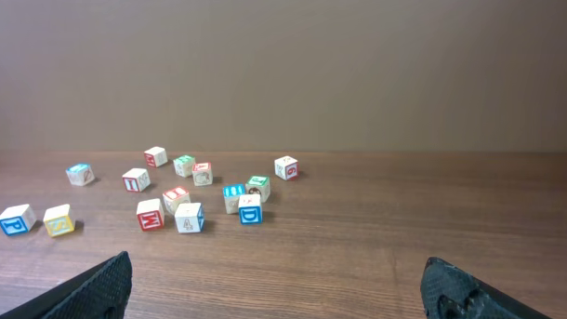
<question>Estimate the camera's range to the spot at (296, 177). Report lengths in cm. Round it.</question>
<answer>Approx. 54 cm</answer>
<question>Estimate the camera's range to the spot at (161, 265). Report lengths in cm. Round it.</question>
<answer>Approx. 36 cm</answer>
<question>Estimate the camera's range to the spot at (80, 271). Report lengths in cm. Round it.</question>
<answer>Approx. 35 cm</answer>
